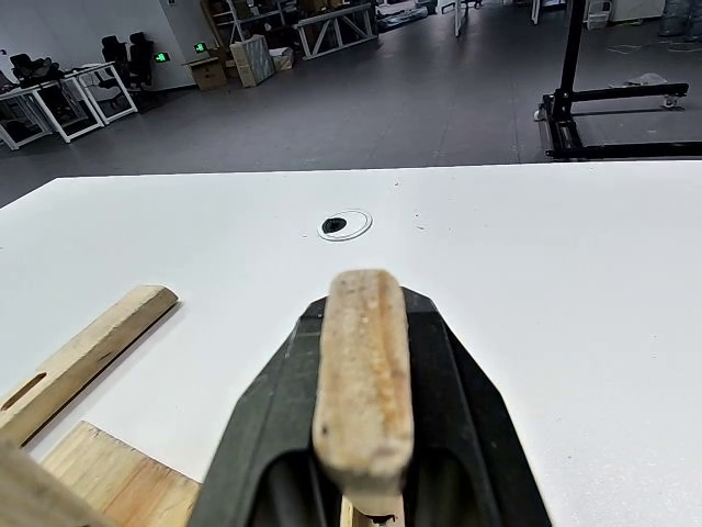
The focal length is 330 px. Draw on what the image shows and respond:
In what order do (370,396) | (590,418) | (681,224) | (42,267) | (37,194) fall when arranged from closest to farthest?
1. (370,396)
2. (590,418)
3. (681,224)
4. (42,267)
5. (37,194)

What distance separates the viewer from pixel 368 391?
6.2 cm

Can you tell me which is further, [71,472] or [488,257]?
[488,257]

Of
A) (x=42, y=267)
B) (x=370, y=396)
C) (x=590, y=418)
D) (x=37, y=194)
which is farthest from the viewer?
(x=37, y=194)

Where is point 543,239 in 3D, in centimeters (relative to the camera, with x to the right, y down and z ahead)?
(15.1, -3.3, 27.3)

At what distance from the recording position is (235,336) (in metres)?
0.26

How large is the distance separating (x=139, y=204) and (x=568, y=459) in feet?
1.89

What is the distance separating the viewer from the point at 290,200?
1.353ft

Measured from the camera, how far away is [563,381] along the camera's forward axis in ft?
0.61

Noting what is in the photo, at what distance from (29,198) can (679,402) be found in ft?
3.11

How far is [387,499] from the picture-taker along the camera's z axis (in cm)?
6.3

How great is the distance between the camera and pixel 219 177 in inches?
20.22

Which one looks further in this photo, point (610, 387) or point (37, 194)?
point (37, 194)

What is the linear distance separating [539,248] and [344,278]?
0.24m

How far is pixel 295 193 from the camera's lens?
0.42 metres

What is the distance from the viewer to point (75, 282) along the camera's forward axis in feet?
1.21

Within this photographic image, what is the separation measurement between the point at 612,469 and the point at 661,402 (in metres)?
0.05

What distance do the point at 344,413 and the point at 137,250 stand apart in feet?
1.40

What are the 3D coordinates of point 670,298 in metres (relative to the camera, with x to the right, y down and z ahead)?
(0.198, 0.012, 0.210)

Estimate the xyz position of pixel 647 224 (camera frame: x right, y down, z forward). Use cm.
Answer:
(22.7, -4.4, 26.1)

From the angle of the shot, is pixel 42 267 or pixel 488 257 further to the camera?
pixel 42 267

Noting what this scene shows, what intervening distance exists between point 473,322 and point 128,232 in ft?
1.45

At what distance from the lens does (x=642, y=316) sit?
20.5 centimetres
